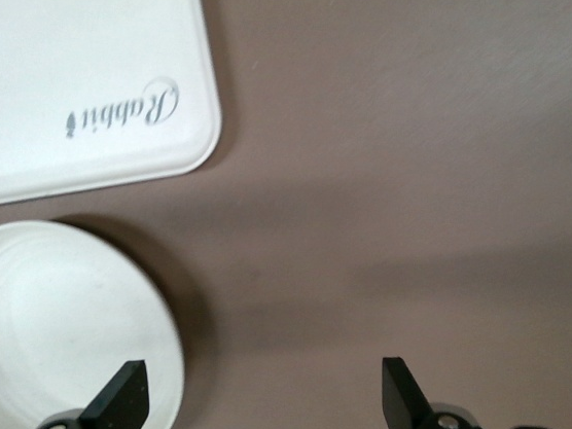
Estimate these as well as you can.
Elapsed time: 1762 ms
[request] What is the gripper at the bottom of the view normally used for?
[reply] It is normally used for grasping and holding objects.
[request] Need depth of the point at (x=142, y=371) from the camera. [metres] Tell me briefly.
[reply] The distance between the lens and the point at (x=142, y=371) is 0.145 m.
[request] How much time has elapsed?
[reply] The elapsed time is 1762 ms.
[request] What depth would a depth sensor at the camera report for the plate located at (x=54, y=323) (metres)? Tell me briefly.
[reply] The distance between the lens and the plate located at (x=54, y=323) is 0.313 m.
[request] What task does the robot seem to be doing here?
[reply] Possibly handling tableware
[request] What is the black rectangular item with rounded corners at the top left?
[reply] The item with rounded corners at the top left is white, not black, and it looks like a tray or board with printed lettering.
